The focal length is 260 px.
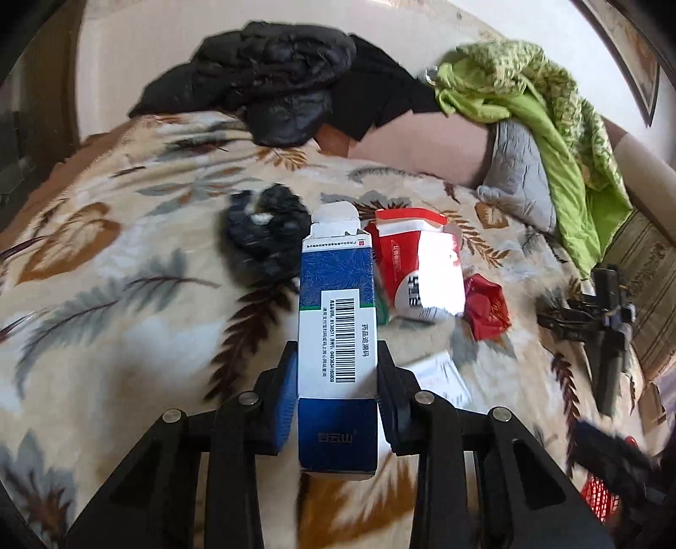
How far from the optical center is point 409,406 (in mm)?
76

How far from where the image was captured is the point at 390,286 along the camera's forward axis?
20.3 cm

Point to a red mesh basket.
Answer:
[600,503]

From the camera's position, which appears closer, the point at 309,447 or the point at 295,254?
the point at 309,447

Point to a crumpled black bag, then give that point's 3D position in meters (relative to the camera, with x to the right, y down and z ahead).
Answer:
(264,237), at (-0.058, -0.036, 0.201)

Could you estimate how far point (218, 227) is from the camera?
0.756 feet

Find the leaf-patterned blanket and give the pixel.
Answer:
(106, 304)

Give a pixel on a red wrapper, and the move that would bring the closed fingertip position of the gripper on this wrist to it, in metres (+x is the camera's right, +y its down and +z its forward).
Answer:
[486,306], offset (0.164, -0.007, 0.120)

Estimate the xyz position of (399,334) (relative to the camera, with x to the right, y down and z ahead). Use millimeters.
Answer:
(56, 48, 226)

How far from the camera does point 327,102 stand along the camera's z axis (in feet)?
1.48

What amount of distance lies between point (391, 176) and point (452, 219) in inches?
5.99

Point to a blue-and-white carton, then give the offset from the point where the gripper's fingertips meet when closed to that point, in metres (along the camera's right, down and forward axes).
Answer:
(337,338), offset (0.000, -0.011, -0.023)

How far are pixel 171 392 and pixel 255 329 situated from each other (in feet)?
0.27

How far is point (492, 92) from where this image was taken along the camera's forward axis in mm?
478

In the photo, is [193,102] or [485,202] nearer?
[193,102]

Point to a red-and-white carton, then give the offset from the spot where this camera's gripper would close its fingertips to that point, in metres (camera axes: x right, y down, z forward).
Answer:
(418, 270), offset (0.063, -0.043, 0.061)

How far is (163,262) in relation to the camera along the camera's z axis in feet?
0.62

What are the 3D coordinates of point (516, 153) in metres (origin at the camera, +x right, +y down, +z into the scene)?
(0.469, -0.336, 0.500)

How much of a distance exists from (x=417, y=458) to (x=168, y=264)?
249 millimetres

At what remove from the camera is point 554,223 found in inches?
20.06

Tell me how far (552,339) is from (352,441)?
1.177ft

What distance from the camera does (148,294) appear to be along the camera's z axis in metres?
0.17

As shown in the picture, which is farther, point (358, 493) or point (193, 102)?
point (193, 102)
